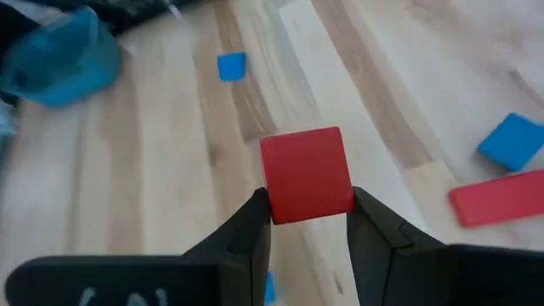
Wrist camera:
How much is the width of the red block at <304, 165>?

about 28 millimeters

Quick check: how far is the red block at <304, 165> from the cube at <512, 144>?

about 202 millimeters

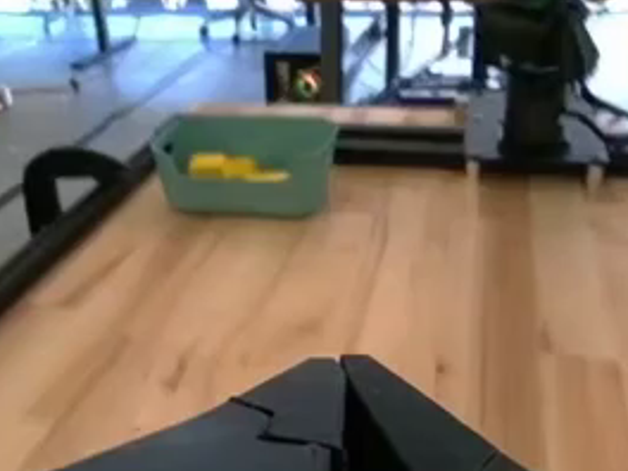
How much is the width of the green bin?

about 148 millimeters

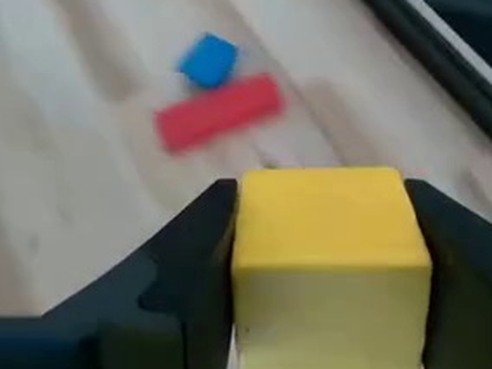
How much is the width of the small solid blue block at <208, 61>?

about 36 millimeters

